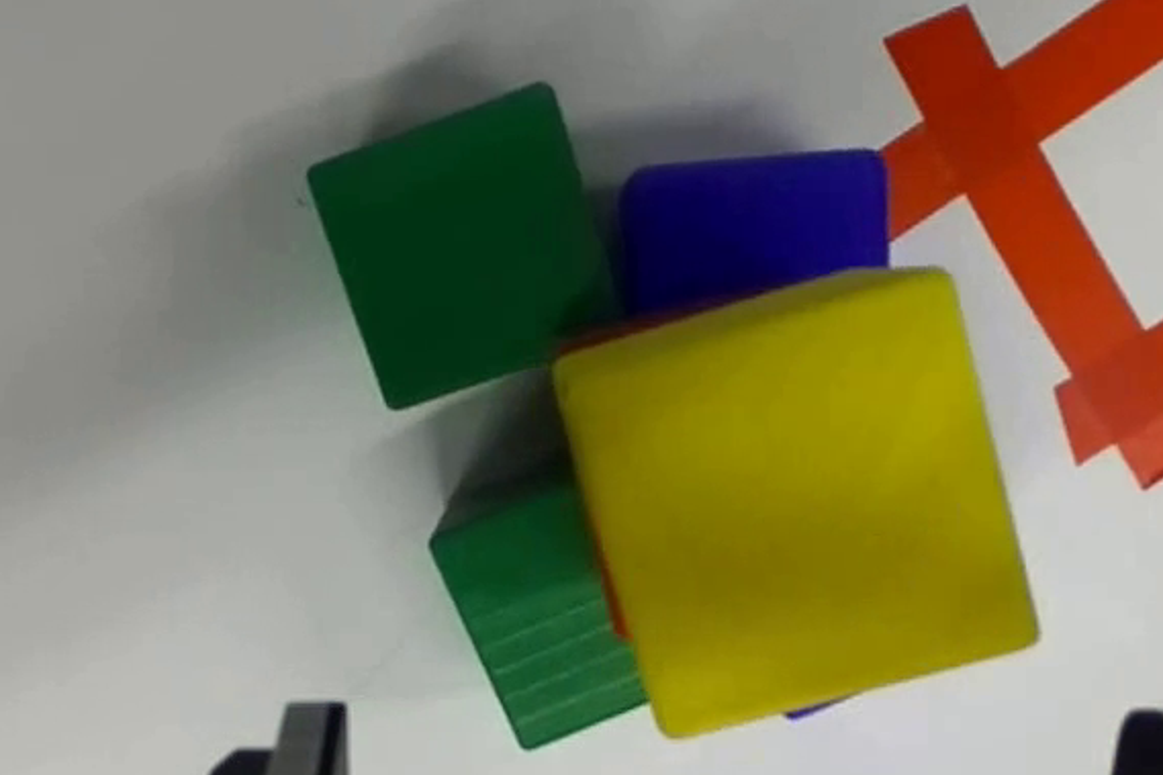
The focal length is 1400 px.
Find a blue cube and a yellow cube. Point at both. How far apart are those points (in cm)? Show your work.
Blue cube: at (738, 230), depth ≈ 26.3 cm
Yellow cube: at (783, 454), depth ≈ 17.4 cm
Gap in the image plane ≈ 5.2 cm
Depth gap = 26.3 − 17.4 = 8.9 cm
Straight-line distance = √(gap in the image plane² + depth gap²) = √(5.2² + 8.9²) = 10.3 cm
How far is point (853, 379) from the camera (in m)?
0.171
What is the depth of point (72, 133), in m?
0.317
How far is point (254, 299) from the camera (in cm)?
32.3
